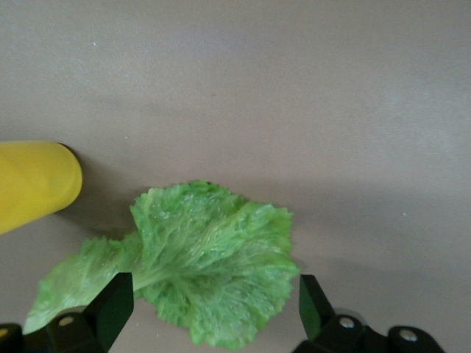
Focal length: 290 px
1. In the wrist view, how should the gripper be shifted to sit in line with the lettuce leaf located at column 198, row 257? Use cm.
Left by 1.4cm / up by 0.8cm.
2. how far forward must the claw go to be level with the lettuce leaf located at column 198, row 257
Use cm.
1.7cm.
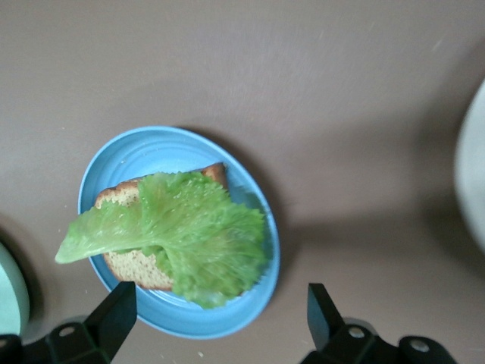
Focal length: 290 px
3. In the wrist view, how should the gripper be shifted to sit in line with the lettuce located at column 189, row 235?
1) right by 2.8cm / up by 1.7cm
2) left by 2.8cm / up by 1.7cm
2
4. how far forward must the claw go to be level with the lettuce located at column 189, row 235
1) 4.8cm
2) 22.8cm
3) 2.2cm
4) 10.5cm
1
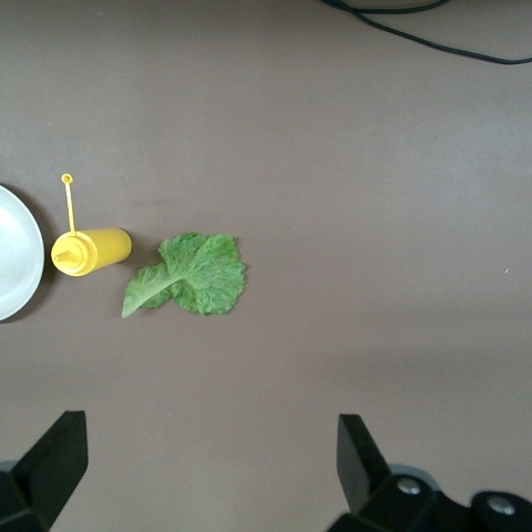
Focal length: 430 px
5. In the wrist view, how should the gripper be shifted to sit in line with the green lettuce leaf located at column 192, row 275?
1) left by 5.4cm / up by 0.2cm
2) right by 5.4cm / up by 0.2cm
1
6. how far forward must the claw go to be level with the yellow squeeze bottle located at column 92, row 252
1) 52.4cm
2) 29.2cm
2
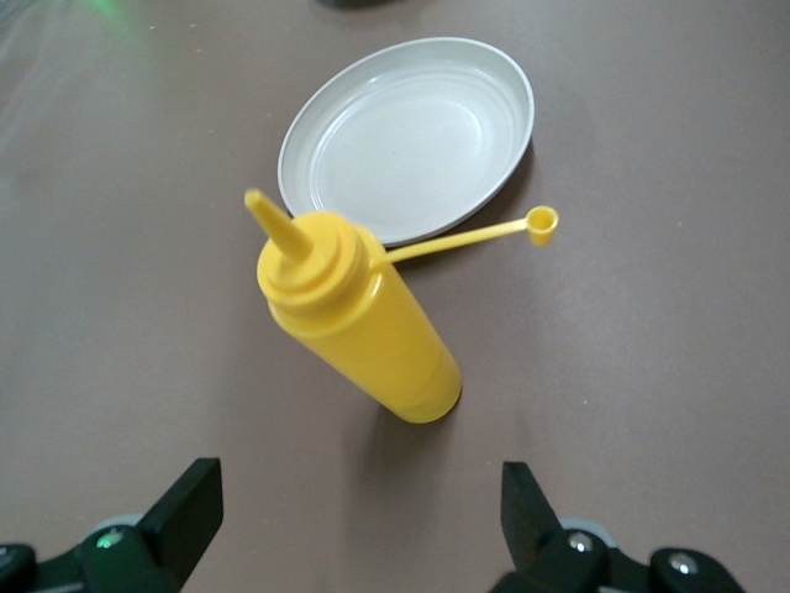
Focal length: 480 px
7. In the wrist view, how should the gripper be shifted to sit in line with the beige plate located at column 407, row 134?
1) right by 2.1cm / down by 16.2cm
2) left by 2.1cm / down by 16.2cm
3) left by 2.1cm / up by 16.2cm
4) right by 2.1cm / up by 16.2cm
4
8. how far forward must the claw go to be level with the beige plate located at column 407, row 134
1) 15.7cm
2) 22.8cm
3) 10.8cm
2
